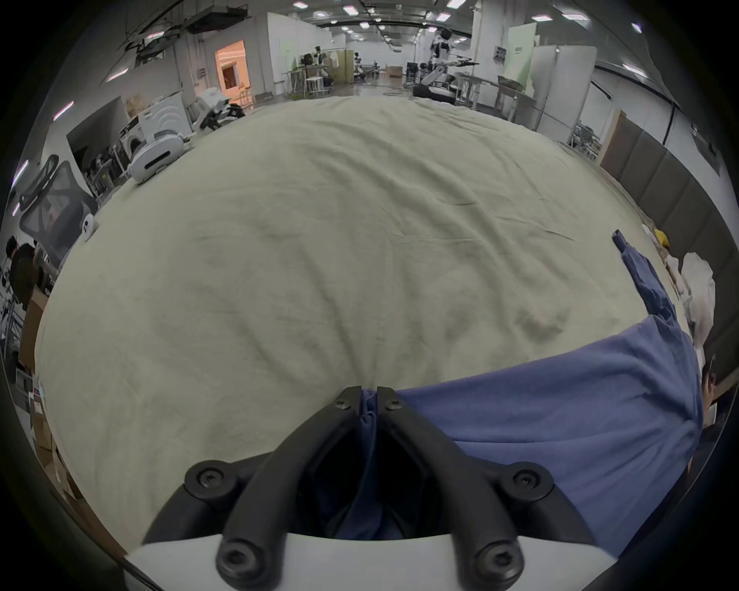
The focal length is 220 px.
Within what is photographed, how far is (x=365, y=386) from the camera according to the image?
102mm

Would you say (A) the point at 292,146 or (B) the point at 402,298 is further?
(A) the point at 292,146

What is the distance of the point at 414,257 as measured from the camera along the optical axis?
0.464 ft

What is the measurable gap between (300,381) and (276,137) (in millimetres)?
389

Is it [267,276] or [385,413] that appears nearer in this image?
[385,413]

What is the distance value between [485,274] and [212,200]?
277mm

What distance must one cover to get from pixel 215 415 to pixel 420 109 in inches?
28.01

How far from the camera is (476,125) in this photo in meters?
0.390

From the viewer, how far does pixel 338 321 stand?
11.7 centimetres

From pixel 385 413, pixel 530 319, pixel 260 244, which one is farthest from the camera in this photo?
pixel 260 244

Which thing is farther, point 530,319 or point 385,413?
point 530,319

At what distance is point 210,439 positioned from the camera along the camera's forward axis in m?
0.078

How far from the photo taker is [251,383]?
9.6 centimetres

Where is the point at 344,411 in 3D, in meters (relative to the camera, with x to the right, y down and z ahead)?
(-0.011, 0.048, 0.082)

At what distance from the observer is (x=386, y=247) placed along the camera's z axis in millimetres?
146

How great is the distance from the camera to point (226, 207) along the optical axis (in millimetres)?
176

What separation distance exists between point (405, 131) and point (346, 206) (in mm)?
250

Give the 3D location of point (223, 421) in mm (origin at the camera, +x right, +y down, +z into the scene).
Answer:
(-76, 65, 84)

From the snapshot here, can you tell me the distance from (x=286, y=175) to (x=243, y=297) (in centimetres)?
15.6

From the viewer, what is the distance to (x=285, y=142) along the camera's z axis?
0.884 ft

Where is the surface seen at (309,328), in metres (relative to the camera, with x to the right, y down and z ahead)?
(-0.033, 0.018, 0.114)

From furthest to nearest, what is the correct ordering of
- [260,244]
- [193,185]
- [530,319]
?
[193,185], [260,244], [530,319]

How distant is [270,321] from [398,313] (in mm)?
73
